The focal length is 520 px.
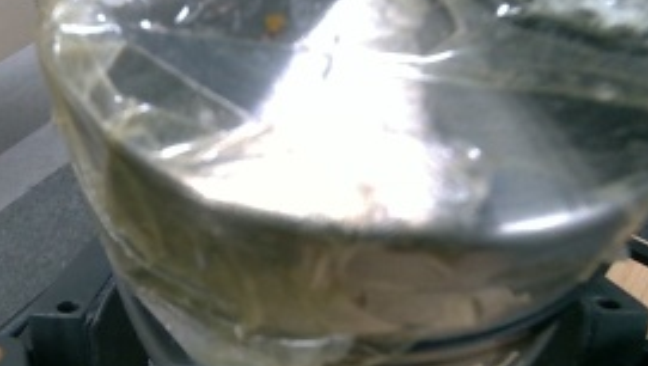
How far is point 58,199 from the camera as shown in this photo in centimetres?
133.7

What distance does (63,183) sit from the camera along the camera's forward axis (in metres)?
1.38

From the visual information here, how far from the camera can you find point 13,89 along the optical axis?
168.5 centimetres

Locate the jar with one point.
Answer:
(374, 173)

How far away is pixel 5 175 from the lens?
142.0cm

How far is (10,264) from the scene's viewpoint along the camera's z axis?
3.935ft

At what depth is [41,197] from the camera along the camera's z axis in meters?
1.34
